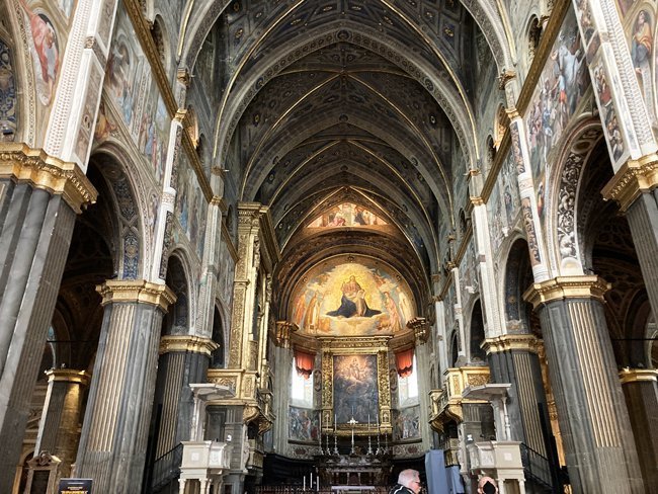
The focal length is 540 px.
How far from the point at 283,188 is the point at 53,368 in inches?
577

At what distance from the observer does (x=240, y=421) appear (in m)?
19.2

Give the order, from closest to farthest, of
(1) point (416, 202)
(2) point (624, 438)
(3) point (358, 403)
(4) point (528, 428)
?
(2) point (624, 438) < (4) point (528, 428) < (1) point (416, 202) < (3) point (358, 403)

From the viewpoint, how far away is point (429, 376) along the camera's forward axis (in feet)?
104

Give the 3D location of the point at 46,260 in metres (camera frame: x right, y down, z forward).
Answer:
(-4.02, 0.19, 7.62)

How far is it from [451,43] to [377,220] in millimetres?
17632

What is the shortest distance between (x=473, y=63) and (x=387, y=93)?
18.5 ft

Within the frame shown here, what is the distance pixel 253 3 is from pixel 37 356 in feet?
50.9

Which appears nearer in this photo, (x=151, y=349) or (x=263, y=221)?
(x=151, y=349)

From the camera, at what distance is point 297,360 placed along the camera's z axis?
36.7m

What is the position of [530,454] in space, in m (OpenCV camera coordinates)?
(5.17, 5.30, 13.73)

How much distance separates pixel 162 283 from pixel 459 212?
14247 mm

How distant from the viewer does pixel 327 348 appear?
37875 mm

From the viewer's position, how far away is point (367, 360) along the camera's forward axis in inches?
1481

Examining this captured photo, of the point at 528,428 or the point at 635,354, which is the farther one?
the point at 635,354

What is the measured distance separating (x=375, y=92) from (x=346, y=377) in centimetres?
2053

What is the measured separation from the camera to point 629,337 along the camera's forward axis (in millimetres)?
18594

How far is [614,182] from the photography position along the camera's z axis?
8.13 meters

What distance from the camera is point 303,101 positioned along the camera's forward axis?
24938 mm

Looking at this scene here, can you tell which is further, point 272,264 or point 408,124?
point 272,264

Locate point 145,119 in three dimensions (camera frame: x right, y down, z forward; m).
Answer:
(-4.22, -2.92, 12.31)

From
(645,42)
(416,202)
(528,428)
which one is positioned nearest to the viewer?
(645,42)

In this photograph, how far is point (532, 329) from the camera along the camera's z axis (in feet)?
71.4
